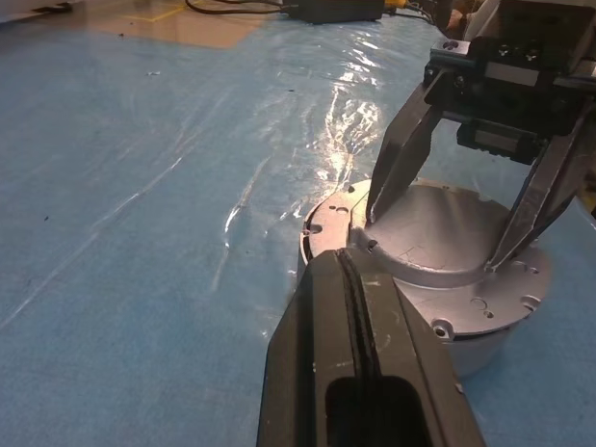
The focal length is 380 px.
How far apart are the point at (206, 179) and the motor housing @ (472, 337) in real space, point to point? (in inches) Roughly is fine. 7 in
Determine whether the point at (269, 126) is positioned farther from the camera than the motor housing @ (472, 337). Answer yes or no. yes
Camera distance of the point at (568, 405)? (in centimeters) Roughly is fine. 15 cm
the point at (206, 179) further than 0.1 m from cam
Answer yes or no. yes
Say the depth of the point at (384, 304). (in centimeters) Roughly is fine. 7 cm
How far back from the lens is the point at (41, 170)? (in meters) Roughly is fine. 0.24 m
